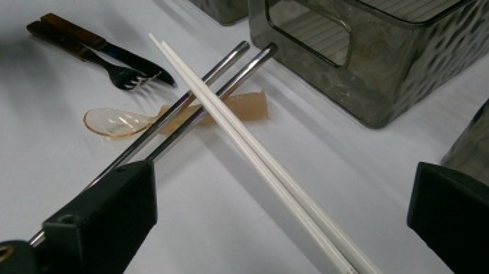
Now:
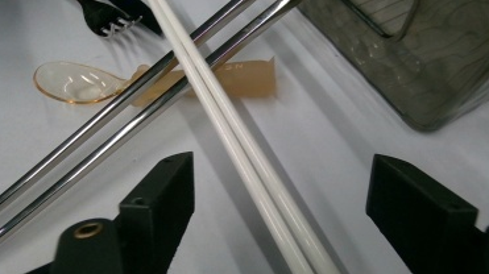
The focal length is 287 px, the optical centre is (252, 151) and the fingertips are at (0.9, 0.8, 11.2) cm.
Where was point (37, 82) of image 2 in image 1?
[87, 123]
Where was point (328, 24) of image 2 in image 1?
[298, 66]
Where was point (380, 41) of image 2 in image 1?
[333, 70]
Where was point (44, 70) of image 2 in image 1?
[91, 114]
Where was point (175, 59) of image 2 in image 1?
[192, 97]
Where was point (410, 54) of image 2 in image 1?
[355, 77]
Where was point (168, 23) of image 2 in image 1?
[183, 72]
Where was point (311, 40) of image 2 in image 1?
[287, 78]
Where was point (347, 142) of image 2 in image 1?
[324, 142]
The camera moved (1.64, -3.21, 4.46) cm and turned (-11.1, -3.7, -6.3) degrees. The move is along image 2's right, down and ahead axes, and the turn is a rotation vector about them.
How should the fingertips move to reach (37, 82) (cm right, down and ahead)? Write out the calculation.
Same point in image 1: (87, 123)
Lens distortion: small
With the camera's turn undone = (87, 123) rotated by (11.1, 3.7, 6.3) degrees = (111, 50)
Parallax in x = 111 − 37 = 74 px
Pixels from centre = 111 − 252 = -141 px
Depth = (focal length × move right − pixels from centre × move ahead) / parallax = (287 × 1.64 − (-141) × 4.46) / 74 = (470.68 − (-628.86)) / 74 = 1099.54 / 74 = 14.9 cm
Right of the camera = (x − centre x) × depth / focal length = (37 − 252) × 14.9 / 287 = -11.2 cm
Down from the camera = (y − centre y) × depth / focal length = (82 − 151) × 14.9 / 287 = -3.6 cm
Offset = (right, down, depth) − fingertips = (-11.2, -3.6, 14.9) − (0.9, 0.8, 11.2) = (-12.1, -4.4, 3.7) cm
Would the fingertips close on that exact spot? no
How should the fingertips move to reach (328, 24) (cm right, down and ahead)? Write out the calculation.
Same point in image 1: (298, 66)
Lens distortion: small
With the camera's turn undone = (298, 66) rotated by (11.1, 3.7, 6.3) degrees = (335, 7)
Parallax in y = 7 − 24 = -17 px
Pixels from centre = 7 − 151 = -144 px
Depth = (focal length × move down − pixels from centre × move ahead) / parallax = (287 × (-3.21) − (-144) × 4.46) / (-17) = (-921.27 − (-642.24)) / (-17) = -279.03 / (-17) = 16.4 cm
Right of the camera = (x − centre x) × depth / focal length = (328 − 252) × 16.4 / 287 = 4.3 cm
Down from the camera = (y − centre y) × depth / focal length = (24 − 151) × 16.4 / 287 = -7.3 cm
Offset = (right, down, depth) − fingertips = (4.3, -7.3, 16.4) − (0.9, 0.8, 11.2) = (3.4, -8.1, 5.2) cm
Would the fingertips close on that exact spot? no
